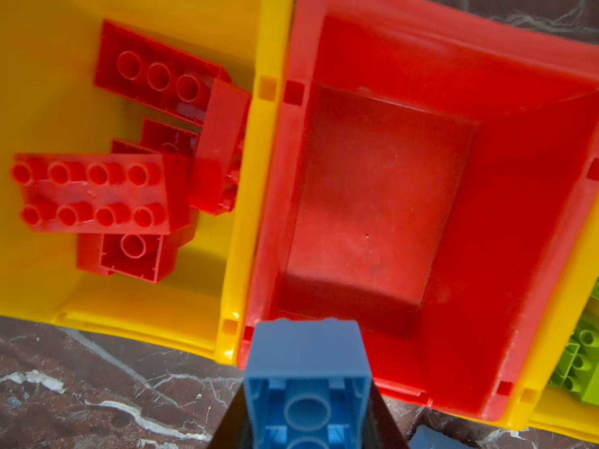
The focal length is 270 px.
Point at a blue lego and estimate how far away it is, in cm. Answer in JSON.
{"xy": [307, 411], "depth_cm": 6.6}
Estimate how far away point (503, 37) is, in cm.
8.8
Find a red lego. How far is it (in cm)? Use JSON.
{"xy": [145, 71], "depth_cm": 14.4}
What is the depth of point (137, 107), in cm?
16.6
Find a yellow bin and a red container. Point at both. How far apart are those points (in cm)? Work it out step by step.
Yellow bin: pixel (20, 100), depth ≈ 11.4 cm
Red container: pixel (451, 125), depth ≈ 16.2 cm
Gap in the image plane ≈ 21.3 cm
Depth gap = 16.2 − 11.4 = 4.8 cm
Distance = √(gap in the image plane² + depth gap²) = √(21.3² + 4.8²) = 21.8 cm
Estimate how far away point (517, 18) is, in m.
0.15
